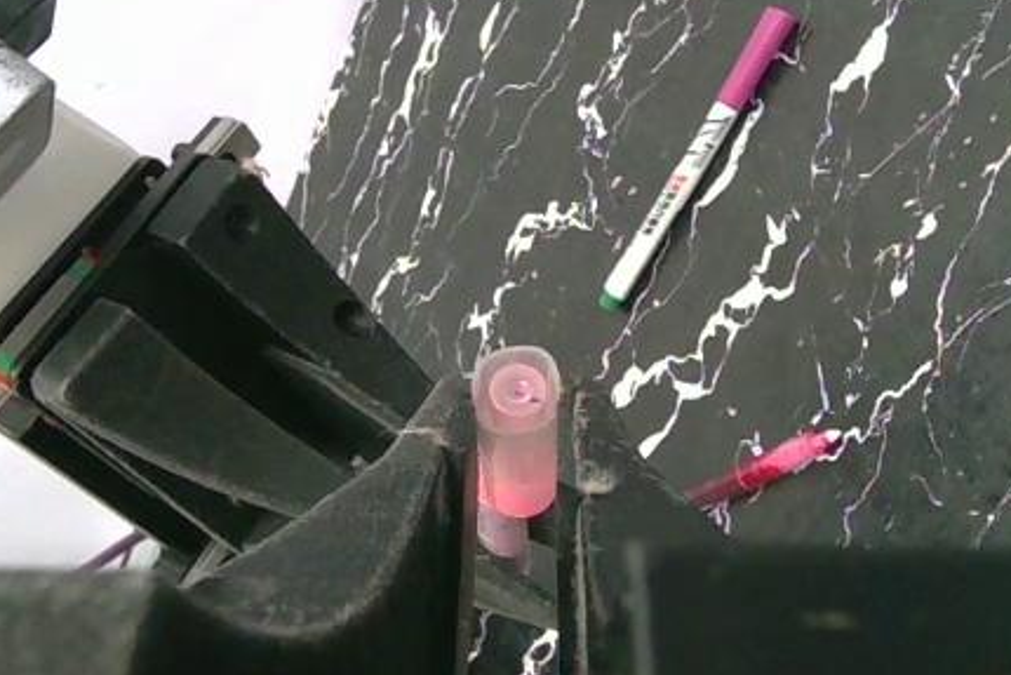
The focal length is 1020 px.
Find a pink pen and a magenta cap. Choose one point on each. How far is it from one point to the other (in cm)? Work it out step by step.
Pink pen: pixel (809, 445), depth ≈ 35.4 cm
Magenta cap: pixel (774, 22), depth ≈ 38.9 cm
Offset across the image ≈ 15.6 cm
Depth offset = 38.9 - 35.4 = 3.5 cm
Distance = √(offset across the image² + depth offset²) = √(15.6² + 3.5²) = 16.0 cm
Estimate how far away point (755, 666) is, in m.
0.032
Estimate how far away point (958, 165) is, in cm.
33.4
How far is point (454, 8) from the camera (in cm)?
57.7
